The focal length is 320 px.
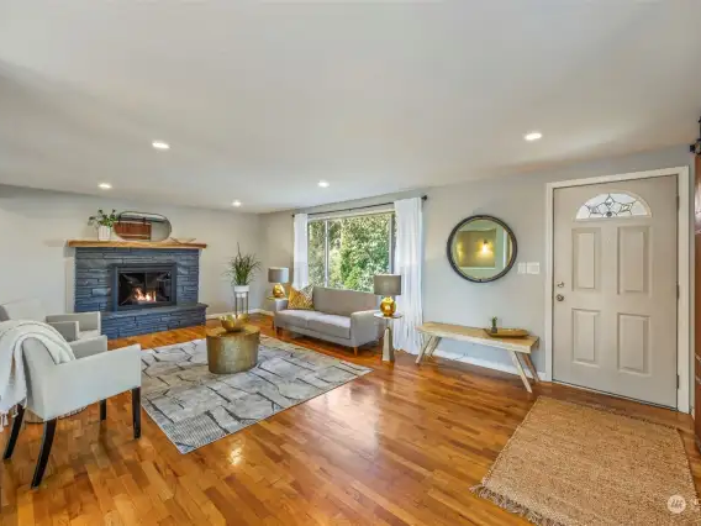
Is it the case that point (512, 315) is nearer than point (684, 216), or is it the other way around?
point (684, 216)

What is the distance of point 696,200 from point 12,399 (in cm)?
478

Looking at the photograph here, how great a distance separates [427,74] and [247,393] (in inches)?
120

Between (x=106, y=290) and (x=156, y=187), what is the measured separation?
7.32 ft

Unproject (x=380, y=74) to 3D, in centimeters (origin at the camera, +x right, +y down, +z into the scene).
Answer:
(17, -101, 171)

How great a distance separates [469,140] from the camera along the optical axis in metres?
2.62

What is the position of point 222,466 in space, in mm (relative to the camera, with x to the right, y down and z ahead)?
(-815, 1307, 2088)

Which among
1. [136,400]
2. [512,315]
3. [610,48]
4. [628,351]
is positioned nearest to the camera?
[610,48]

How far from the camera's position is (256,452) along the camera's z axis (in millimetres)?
2227

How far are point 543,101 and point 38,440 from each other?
4205 mm

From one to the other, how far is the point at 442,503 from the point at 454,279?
9.22 ft

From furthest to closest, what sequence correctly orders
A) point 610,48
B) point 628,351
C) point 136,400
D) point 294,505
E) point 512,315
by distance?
point 512,315 > point 628,351 > point 136,400 > point 294,505 > point 610,48

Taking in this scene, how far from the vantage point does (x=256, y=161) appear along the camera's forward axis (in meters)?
3.33

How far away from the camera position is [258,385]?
10.9 feet

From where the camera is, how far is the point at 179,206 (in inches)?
250

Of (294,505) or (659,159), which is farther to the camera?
(659,159)

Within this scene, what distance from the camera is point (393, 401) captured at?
297 centimetres

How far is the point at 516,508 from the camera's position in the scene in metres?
1.68

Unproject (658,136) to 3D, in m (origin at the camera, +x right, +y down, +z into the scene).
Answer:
(2.49, -1.02, 2.45)

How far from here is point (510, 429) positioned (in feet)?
8.10

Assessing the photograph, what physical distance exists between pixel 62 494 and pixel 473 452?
2.49 meters

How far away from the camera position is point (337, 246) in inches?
234

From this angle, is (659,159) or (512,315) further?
(512,315)
